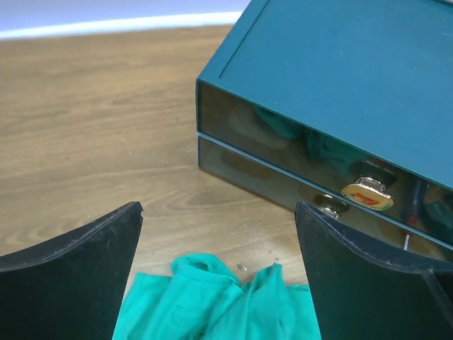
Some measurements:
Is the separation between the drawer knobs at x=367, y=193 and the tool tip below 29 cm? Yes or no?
yes

